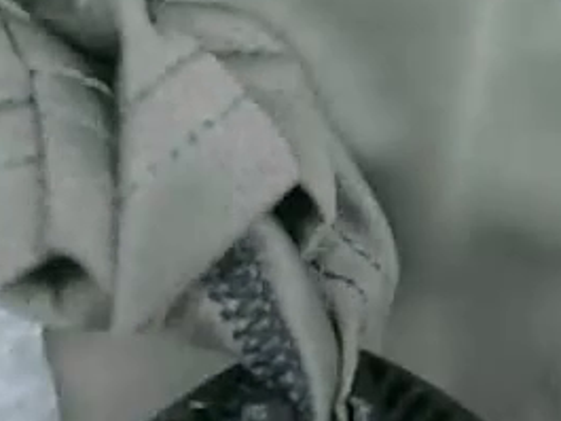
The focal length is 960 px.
Where along the depth axis is the spot at pixel <536, 75>, counting from the camera?
approx. 14.3 centimetres
Can you tell if the spot at pixel <458, 26> is closer to the camera than the spot at pixel <134, 189>? Return a boolean.
false
Is it the spot at pixel <87, 17> or the spot at pixel <559, 60> that's farther from the camera?
the spot at pixel <559, 60>
